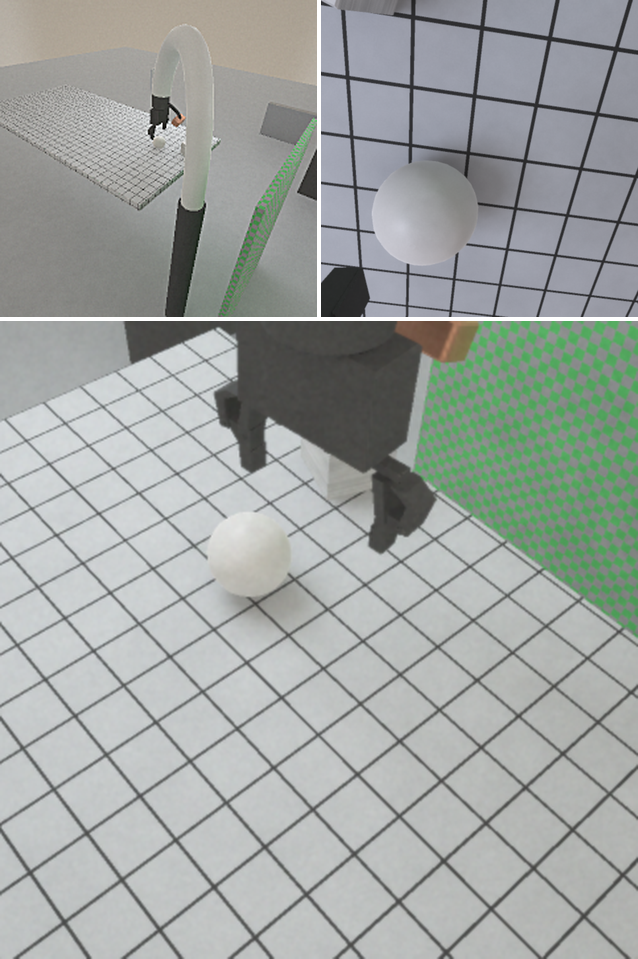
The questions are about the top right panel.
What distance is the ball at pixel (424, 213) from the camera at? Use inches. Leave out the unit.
5.4
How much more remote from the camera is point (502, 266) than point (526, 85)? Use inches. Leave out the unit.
2.2
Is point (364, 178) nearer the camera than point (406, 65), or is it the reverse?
point (406, 65)
